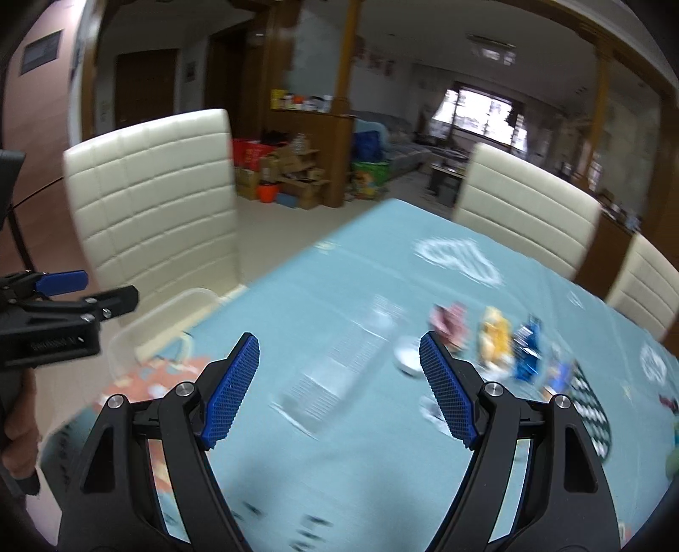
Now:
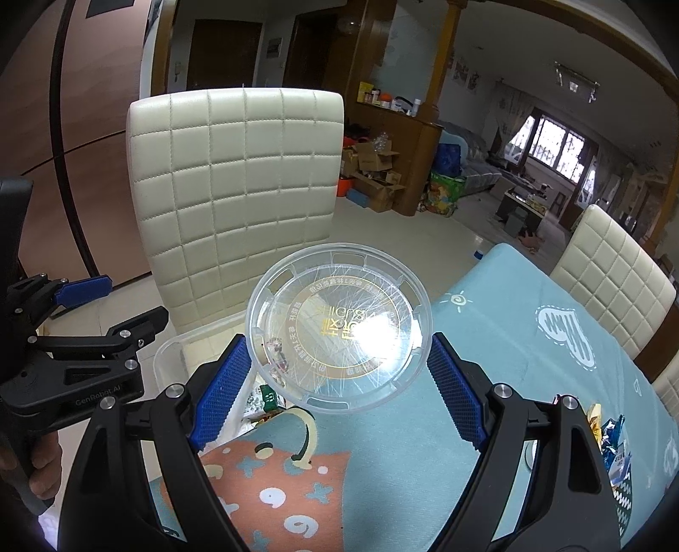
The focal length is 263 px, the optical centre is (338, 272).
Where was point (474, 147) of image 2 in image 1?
[397, 130]
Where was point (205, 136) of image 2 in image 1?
[121, 166]
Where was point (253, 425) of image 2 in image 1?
hidden
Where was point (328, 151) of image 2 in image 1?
[217, 158]
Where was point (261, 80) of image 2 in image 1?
[183, 105]
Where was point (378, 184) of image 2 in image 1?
[302, 183]
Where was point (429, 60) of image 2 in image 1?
[337, 56]
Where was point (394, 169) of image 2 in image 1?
[316, 166]
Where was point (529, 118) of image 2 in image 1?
[450, 92]
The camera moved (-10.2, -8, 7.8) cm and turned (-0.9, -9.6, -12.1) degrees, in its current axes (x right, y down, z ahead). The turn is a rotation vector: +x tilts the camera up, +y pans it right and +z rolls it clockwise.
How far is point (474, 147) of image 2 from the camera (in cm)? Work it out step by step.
Same point in image 1: (397, 130)
Lens distortion: too large to triangulate
Estimated depth ≈ 385.5 cm
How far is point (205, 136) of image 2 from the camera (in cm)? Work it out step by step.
Same point in image 1: (121, 166)
Lens distortion: too large to triangulate
Estimated depth ≈ 31.7 cm
